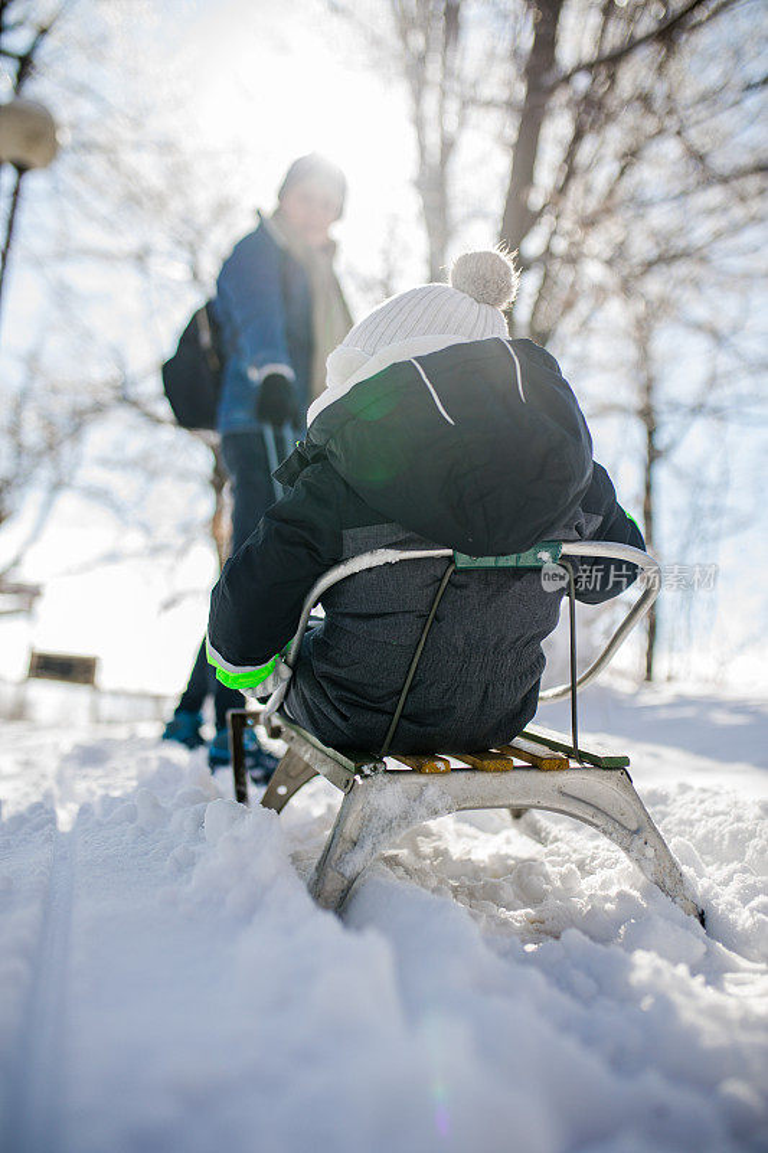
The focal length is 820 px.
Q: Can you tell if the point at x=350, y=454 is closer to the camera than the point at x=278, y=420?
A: yep
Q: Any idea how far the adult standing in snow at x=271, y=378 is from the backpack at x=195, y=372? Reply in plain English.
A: I get 1.1 ft.
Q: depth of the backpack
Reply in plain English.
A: 7.3 ft, roughly.
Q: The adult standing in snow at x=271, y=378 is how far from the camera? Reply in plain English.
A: I'd estimate 6.6 ft.
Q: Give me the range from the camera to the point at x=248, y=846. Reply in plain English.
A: Its depth is about 3.5 ft.
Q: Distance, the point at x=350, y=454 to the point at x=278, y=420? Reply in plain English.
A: Approximately 3.5 ft.
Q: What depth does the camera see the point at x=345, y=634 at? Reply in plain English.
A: About 3.7 ft.
